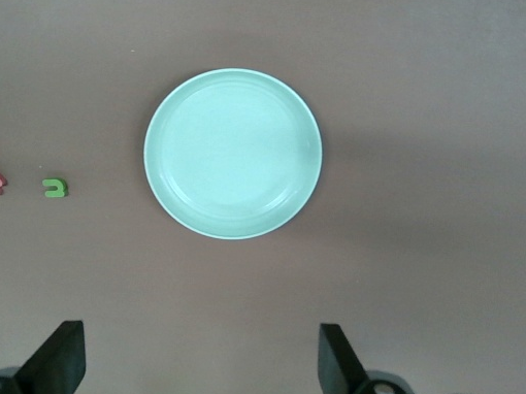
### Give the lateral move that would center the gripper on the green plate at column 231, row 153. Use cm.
Should be 1.4 centimeters right.

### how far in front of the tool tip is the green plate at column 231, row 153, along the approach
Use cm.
Something like 31.1 centimeters.

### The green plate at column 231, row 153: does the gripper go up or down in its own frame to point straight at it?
Shift up.

